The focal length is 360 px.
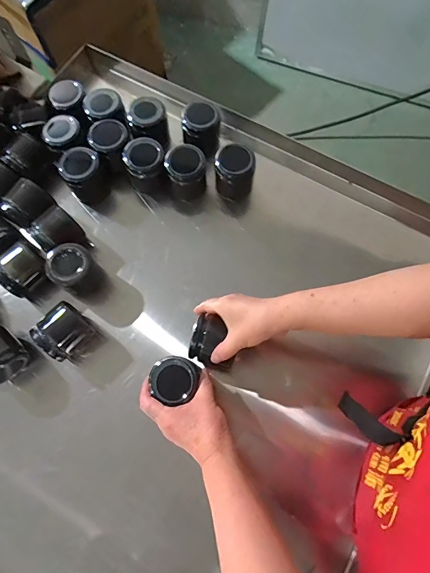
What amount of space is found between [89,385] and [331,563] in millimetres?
421

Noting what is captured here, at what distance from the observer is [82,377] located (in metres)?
0.542

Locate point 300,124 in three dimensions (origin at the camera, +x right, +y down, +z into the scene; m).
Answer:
(0.392, -0.745, 1.657)

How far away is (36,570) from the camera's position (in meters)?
0.475

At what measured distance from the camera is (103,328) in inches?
21.94

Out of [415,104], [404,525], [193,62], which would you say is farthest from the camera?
[193,62]

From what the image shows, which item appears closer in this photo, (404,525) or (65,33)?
(404,525)

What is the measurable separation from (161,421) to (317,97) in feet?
4.998

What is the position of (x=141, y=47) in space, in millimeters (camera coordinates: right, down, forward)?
(-259, -848, 1277)

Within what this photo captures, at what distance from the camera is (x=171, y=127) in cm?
67.2

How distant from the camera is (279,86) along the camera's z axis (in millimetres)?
1564

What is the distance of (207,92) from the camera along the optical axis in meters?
1.733

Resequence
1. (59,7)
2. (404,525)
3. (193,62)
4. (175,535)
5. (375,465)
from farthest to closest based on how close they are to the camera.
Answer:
1. (193,62)
2. (59,7)
3. (175,535)
4. (375,465)
5. (404,525)

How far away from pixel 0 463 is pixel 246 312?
16.10 inches

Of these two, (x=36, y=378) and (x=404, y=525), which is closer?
(x=404, y=525)

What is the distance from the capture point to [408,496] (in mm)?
244

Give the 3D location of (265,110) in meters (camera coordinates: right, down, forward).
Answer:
(0.239, -0.826, 1.689)

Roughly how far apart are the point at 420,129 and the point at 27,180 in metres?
1.571

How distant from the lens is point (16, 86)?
25.09 inches

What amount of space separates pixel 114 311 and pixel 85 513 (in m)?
0.283

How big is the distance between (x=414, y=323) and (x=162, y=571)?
45.4 cm

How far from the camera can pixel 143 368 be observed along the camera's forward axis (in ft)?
1.827

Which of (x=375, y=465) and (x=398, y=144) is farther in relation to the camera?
(x=398, y=144)
